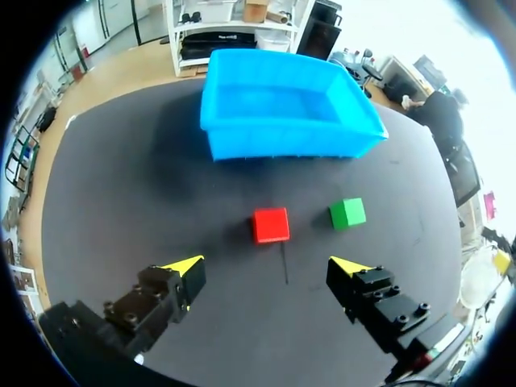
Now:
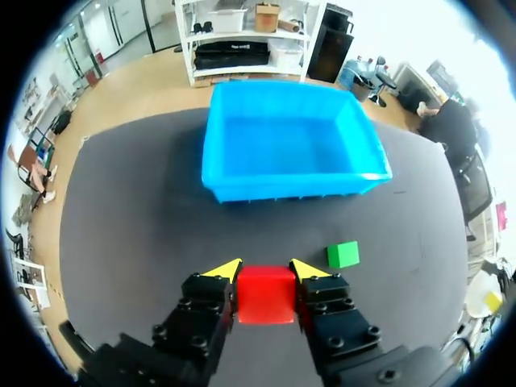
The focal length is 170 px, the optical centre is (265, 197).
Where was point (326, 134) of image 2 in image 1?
[319, 103]
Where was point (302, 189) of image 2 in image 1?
[301, 140]
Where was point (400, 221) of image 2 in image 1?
[396, 188]
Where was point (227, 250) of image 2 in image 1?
[223, 211]
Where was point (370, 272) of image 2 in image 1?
[374, 236]
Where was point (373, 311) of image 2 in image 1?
hidden
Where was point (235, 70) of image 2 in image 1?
hidden
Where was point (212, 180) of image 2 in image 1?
[212, 123]
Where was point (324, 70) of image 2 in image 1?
hidden
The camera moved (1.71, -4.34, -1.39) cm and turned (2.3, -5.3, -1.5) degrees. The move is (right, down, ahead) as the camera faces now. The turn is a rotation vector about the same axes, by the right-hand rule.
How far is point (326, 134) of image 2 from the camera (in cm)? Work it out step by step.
Match in image 1: (319, 103)
Lens distortion: too large to triangulate
Depth by eye ≈ 27.2 cm
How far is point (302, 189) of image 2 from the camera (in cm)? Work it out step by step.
Match in image 1: (301, 140)
Lens distortion: small
With the camera's turn undone = (301, 140) rotated by (-2.3, 5.3, 1.5) degrees = (319, 147)
Shift in y = 147 - 189 = -42 px
Pixels from centre = 147 - 197 = -50 px
Depth = (focal length * move down - pixels from centre * move ahead) / shift = (170 * (-4.34) - (-50) * (-1.39)) / (-42) = (-737.8 - 69.5) / (-42) = -807.3 / (-42) = 19.2 cm
